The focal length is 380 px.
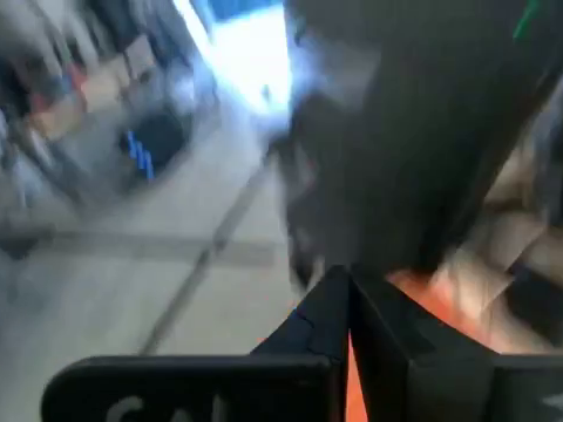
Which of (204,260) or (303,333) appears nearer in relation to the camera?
(303,333)

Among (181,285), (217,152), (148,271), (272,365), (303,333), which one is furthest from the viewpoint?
(217,152)

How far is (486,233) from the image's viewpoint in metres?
0.580

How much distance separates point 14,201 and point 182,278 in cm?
233.7

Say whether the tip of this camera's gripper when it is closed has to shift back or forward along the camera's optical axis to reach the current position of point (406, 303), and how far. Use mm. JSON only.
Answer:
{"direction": "back", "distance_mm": 31}

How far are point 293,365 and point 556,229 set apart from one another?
64.8 cm

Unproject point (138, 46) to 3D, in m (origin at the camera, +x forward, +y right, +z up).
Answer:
(3.808, -1.381, 1.607)

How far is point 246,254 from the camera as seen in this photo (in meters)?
2.212

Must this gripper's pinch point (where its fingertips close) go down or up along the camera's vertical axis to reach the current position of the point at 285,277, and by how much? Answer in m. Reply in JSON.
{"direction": "down", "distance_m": 0.317}

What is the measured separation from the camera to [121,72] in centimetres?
377.0

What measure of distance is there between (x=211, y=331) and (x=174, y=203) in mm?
1447

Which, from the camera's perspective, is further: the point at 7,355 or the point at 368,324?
the point at 7,355

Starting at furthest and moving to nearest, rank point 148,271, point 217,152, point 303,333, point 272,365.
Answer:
point 217,152
point 148,271
point 303,333
point 272,365

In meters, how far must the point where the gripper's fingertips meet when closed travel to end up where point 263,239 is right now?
2.154

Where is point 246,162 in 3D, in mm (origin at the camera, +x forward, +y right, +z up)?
(3069, -270, 388)

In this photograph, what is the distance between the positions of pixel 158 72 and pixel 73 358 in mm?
2839

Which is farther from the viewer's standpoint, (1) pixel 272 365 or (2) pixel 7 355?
(2) pixel 7 355

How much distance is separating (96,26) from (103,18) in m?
0.107

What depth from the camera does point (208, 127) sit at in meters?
3.970

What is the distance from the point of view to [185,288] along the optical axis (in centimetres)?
223.7

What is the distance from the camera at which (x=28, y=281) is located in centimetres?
308.0

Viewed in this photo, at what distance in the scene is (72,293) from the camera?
108.56 inches

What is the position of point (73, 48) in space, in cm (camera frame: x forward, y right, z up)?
(351.5, -184.7, 144.7)

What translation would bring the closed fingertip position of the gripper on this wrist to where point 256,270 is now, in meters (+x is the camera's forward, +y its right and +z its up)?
(1.971, -0.151, -0.302)

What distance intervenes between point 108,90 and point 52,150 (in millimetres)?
758

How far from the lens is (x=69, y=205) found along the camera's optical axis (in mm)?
3799

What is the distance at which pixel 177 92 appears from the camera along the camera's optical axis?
4.095m
